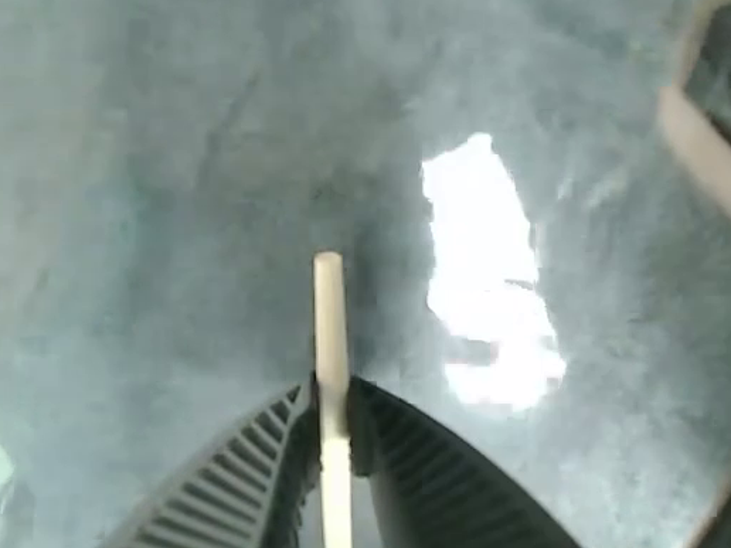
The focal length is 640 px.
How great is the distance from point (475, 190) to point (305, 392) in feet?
0.164

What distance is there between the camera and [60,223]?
11.7 cm

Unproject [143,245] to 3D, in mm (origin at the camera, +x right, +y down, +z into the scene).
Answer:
(-41, -5, 119)

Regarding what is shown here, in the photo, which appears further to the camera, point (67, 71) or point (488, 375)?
point (488, 375)

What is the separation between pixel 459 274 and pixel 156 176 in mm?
58

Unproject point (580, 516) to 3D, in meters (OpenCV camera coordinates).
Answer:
(0.052, 0.058, 0.152)

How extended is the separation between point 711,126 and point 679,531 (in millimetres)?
101

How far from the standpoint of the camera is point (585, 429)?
140mm

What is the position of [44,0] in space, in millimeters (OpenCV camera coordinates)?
(-49, -42, 100)

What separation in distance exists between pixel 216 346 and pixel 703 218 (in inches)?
3.77

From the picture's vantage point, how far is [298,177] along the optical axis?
0.371 ft

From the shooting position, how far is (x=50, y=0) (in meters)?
0.100

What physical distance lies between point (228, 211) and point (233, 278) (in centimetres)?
1.4

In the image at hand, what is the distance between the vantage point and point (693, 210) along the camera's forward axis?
116mm

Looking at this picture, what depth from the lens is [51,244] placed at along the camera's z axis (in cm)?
11.9

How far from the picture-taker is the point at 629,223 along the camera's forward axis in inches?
4.60

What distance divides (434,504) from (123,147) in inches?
3.04

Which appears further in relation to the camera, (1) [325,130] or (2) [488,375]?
(2) [488,375]

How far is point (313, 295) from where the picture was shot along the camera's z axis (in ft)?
0.406

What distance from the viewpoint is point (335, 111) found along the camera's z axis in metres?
0.107
